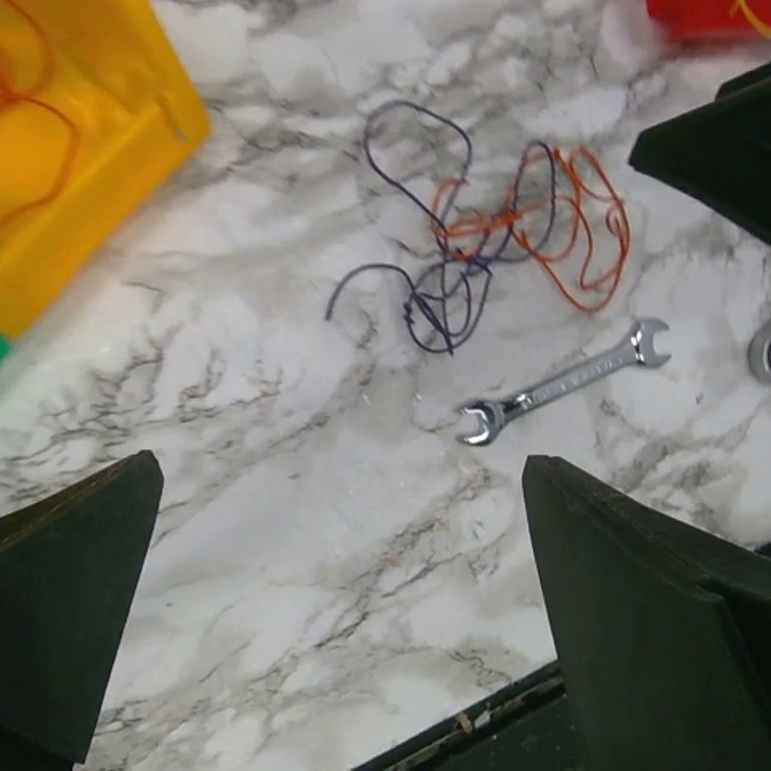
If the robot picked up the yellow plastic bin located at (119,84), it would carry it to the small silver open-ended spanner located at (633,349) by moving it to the right in the frame.
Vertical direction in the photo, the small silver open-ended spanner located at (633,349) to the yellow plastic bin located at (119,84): up.
